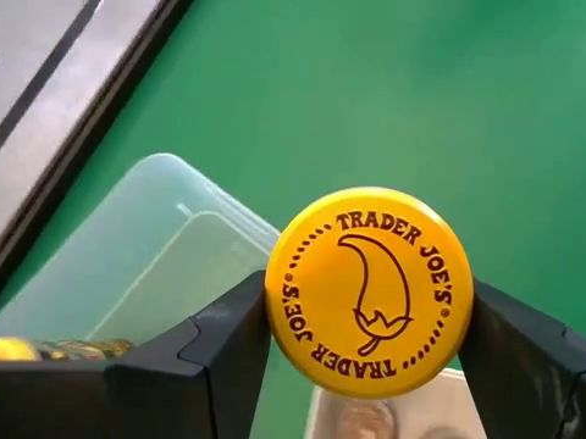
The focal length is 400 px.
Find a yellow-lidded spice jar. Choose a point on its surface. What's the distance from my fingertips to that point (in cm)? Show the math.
Where the fingertips would meet: pixel (359, 292), depth: about 11.0 cm
Yellow-lidded spice jar: pixel (369, 309), depth: about 8.8 cm
Ahead = object depth - fingertip depth = 8.8 - 11.0 = -2.2 cm
Right of the fingertips: about 0.0 cm
Down from the fingertips: about 0.0 cm
Straight-line distance = sqrt(ahead^2 + right^2 + down^2) = sqrt((-2.2)^2 + 0.0^2 + 0.0^2) = 2.2 cm
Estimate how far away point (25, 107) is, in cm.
145.3
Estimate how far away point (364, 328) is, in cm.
8.7
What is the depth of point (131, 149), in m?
0.364
